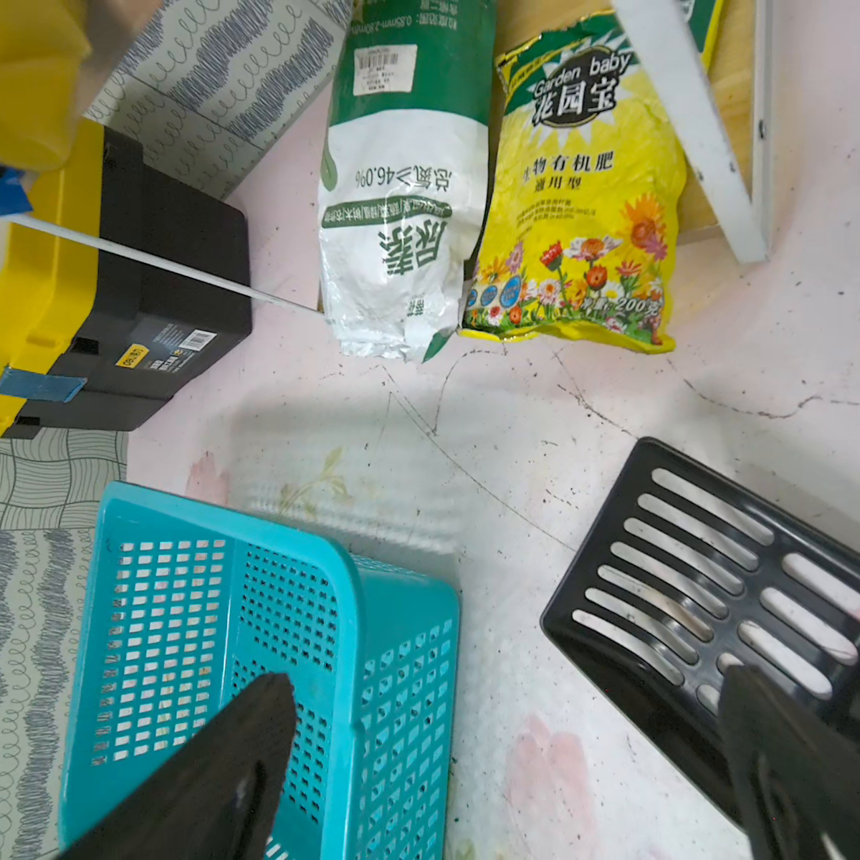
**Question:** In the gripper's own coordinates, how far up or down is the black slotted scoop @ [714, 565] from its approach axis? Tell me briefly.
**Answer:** It's 2.1 inches down in the gripper's frame.

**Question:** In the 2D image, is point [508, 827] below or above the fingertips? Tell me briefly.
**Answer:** In the 2D image, point [508, 827] is below the fingertips.

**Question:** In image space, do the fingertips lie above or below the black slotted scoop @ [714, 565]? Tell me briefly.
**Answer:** In the shot, the fingertips are below the black slotted scoop @ [714, 565].

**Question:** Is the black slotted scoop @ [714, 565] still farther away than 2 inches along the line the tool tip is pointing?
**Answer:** Yes.

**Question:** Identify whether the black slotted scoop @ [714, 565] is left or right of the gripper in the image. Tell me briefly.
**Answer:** Confirmed: right.

